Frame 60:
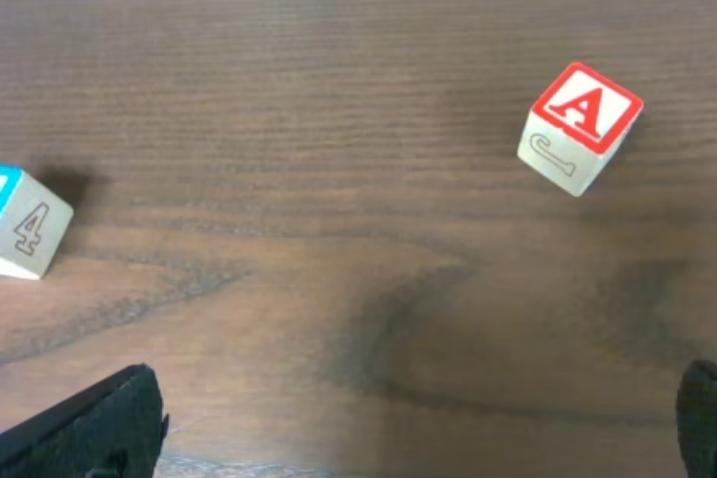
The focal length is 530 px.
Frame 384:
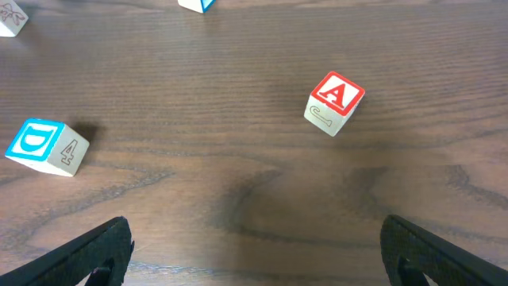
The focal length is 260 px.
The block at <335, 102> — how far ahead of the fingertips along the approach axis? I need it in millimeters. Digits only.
103
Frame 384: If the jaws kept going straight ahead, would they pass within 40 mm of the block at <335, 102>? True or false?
false
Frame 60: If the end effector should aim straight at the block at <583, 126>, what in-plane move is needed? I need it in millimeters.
57 to the right and 23 up
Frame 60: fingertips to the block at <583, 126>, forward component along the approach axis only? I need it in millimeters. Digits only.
103
